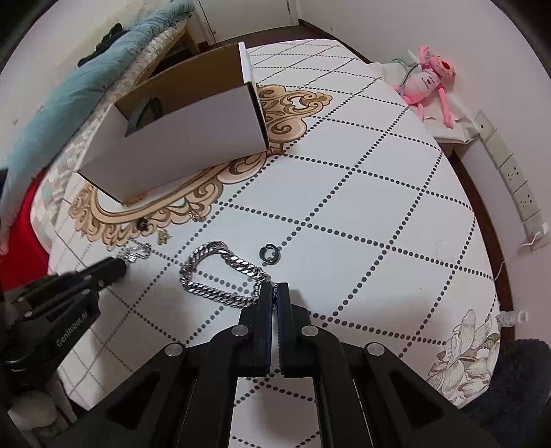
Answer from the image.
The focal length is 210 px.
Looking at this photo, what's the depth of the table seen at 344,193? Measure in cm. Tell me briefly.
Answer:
15.0cm or so.
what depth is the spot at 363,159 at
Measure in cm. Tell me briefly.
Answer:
Approximately 15.7cm.
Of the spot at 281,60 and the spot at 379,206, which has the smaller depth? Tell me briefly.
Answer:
It looks like the spot at 379,206 is nearer.
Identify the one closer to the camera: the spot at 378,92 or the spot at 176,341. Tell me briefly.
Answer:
Pretty sure it's the spot at 176,341.
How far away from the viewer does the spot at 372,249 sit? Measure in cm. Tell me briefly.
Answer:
That's 13.3cm.
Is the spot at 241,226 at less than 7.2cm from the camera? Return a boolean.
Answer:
False
